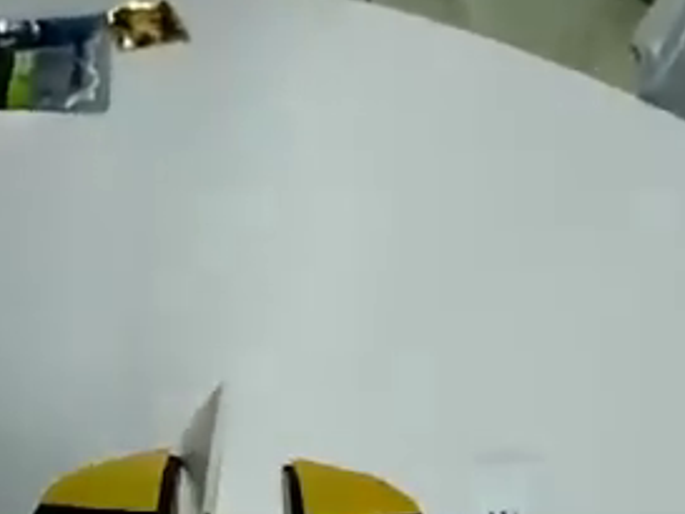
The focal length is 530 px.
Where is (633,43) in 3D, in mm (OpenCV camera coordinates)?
(1687, -1108, 2480)

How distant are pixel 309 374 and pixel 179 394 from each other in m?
0.08

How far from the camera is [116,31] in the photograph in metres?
0.38

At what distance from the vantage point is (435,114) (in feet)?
1.50

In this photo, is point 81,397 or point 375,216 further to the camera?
point 375,216

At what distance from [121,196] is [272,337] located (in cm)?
13.3

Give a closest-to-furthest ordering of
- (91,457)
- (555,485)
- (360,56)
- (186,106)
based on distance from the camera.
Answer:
(91,457) < (555,485) < (186,106) < (360,56)

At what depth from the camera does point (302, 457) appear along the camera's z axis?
0.29 meters

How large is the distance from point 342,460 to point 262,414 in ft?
0.18

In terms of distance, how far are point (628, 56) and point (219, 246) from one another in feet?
9.33

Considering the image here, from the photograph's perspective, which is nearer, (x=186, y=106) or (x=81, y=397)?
(x=81, y=397)

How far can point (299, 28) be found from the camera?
1.495ft

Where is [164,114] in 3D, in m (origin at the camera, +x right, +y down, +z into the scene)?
(-0.128, -0.104, 0.361)

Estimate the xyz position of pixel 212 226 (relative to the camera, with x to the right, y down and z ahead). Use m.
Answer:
(-0.083, -0.019, 0.333)

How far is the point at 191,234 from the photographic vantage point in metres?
0.33

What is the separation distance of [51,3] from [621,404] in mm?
595

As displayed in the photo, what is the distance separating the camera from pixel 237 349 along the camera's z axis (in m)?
0.30

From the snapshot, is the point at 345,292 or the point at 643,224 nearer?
the point at 345,292

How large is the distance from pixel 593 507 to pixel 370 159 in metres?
0.32

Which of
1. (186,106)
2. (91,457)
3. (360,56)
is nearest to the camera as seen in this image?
(91,457)

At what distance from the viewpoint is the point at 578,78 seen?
0.59 m

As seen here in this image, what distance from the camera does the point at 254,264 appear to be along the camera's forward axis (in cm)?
33.2

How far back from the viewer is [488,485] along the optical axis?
31.8cm
